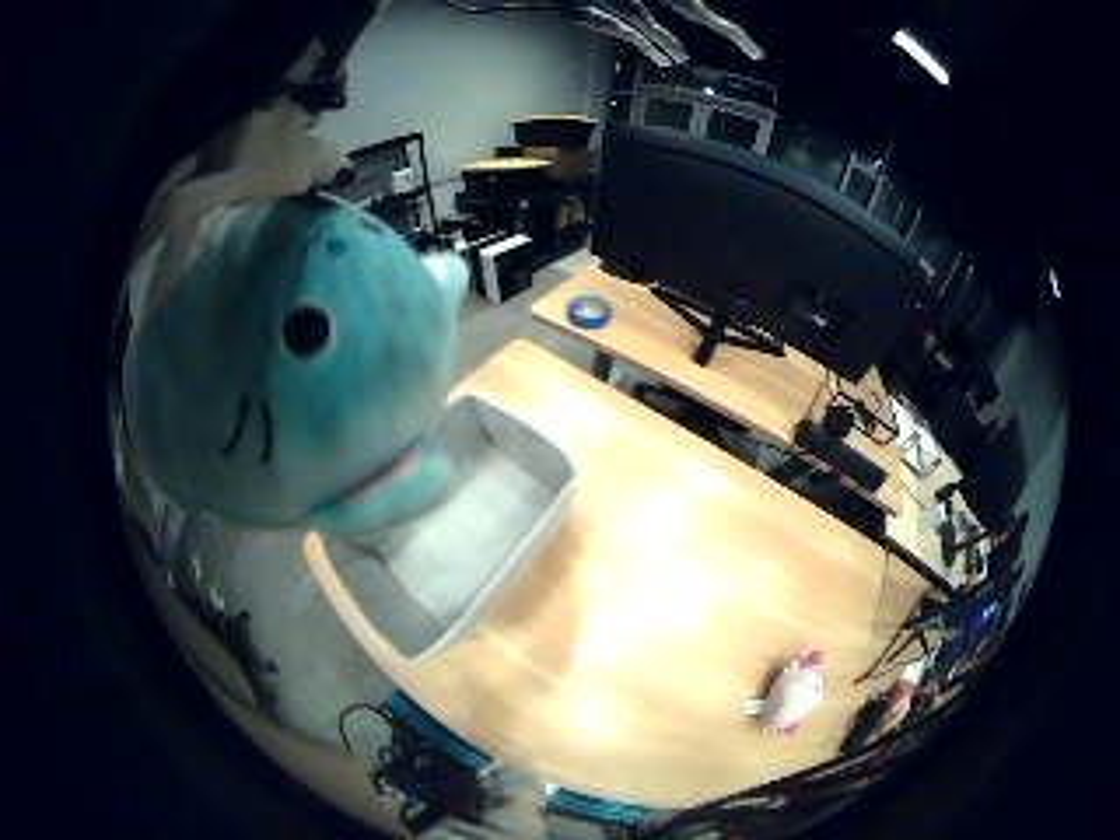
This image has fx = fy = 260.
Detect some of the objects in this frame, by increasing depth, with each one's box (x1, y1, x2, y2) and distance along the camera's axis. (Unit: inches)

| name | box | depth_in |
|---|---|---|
| gray storage bin | [332, 396, 574, 658] | 12.7 |
| blue tape roll | [567, 294, 612, 329] | 28.5 |

